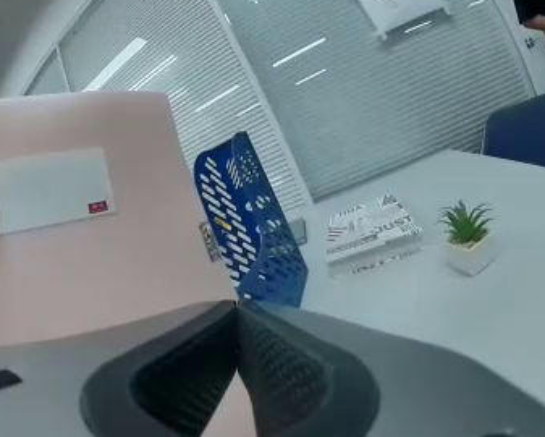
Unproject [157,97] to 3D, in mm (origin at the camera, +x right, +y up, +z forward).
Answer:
(-115, 121, 211)

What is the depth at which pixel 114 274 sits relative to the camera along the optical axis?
14.7 centimetres

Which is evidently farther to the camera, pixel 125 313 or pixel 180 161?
pixel 180 161

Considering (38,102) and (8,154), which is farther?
(38,102)

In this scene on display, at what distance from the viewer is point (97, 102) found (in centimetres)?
16.9

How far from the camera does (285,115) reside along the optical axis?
36.05 inches

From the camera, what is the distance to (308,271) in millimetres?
490

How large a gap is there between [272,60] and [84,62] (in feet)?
3.814

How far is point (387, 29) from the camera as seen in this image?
714mm

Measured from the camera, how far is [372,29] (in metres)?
0.740

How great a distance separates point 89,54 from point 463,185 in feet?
5.924

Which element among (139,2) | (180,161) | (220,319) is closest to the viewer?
(220,319)

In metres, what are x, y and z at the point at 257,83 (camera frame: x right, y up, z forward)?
(-0.047, 0.531, 0.875)

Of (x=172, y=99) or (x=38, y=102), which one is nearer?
(x=38, y=102)

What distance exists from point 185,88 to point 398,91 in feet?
2.919

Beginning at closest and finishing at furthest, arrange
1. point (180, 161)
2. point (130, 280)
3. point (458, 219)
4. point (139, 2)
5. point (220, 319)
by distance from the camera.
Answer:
point (220, 319), point (130, 280), point (180, 161), point (458, 219), point (139, 2)

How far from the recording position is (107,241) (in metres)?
0.150

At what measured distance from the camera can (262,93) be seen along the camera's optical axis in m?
0.885

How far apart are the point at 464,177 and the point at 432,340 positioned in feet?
1.592

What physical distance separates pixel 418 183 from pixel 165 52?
1.164 m

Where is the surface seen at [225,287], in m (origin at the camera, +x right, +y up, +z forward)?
(-0.038, -0.057, 0.199)

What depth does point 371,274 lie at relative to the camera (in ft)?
1.307

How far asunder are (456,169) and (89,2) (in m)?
1.953
